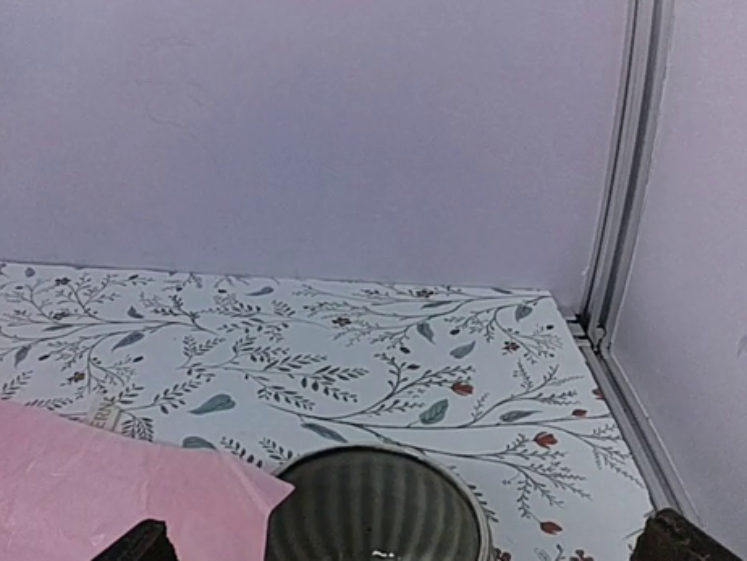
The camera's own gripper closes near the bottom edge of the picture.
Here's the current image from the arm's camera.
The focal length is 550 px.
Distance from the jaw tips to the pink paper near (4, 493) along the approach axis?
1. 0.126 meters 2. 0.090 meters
2
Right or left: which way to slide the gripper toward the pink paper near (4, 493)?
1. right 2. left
2
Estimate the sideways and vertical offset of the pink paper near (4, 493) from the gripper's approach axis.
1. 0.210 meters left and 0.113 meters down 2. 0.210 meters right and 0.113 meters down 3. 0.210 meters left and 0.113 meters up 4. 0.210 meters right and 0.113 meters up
1
